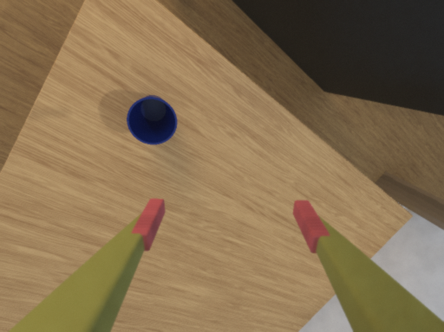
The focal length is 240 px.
Which is nearer in depth, point column 357, row 227 or the cup at column 152, row 120?

the cup at column 152, row 120

Which is nearer in depth, point column 260, row 232 or point column 333, row 27?

point column 260, row 232

Which is nearer in depth, point column 8, row 256 or point column 61, row 27?

point column 8, row 256

If I drew a straight line from the cup at column 152, row 120 to point column 260, row 232, how long would it be?

40 centimetres

Tell me how far into the scene point column 237, row 94 sits, measured from the camera.

47 centimetres

What's the range from the camera to point column 148, row 127?

41 centimetres

